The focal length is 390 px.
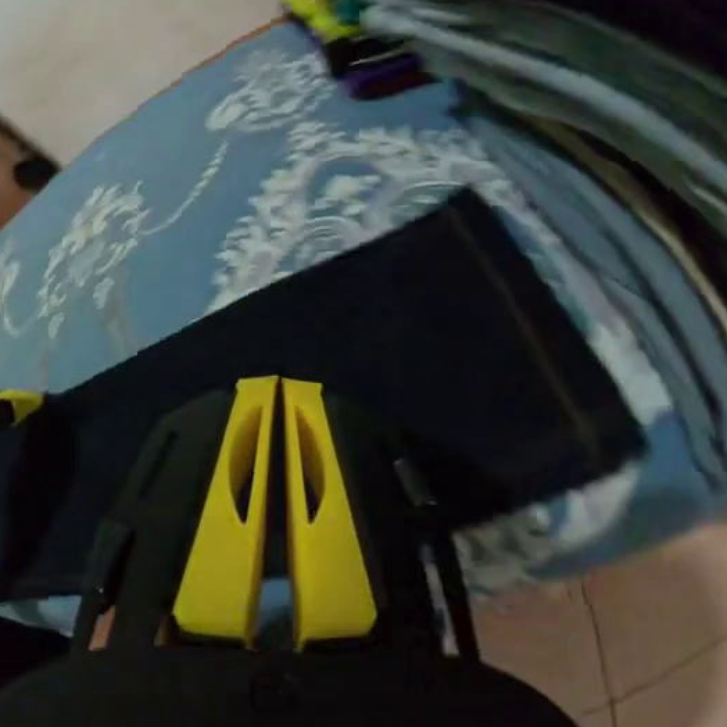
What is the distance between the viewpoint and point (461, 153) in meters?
0.333

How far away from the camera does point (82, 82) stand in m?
1.466

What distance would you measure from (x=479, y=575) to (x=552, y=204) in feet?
0.793

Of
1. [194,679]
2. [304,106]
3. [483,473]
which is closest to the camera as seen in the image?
[194,679]

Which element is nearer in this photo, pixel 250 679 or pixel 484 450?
pixel 250 679

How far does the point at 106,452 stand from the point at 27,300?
45.5cm

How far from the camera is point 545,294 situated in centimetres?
25.4

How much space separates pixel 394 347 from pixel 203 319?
0.180m

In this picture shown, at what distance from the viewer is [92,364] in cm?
37.0

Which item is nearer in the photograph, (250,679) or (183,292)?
(250,679)

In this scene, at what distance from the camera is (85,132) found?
66.88 inches

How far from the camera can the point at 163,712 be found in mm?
34

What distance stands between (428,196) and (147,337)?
0.296 m

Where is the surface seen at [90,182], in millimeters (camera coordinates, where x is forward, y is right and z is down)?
(599, -507, -373)

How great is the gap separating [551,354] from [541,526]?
10.1 cm

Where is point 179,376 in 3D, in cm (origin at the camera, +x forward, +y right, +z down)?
(31.1, -15.7, 0.9)

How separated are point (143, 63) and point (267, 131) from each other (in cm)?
201.4

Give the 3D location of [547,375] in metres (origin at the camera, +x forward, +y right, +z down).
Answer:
(0.231, 0.113, 0.005)

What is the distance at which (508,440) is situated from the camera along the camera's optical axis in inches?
8.71

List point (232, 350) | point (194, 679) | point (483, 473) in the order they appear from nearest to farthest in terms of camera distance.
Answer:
point (194, 679) → point (483, 473) → point (232, 350)

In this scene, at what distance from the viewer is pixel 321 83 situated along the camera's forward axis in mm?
462

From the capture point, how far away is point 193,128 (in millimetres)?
527

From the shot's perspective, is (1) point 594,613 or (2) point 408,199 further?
(1) point 594,613
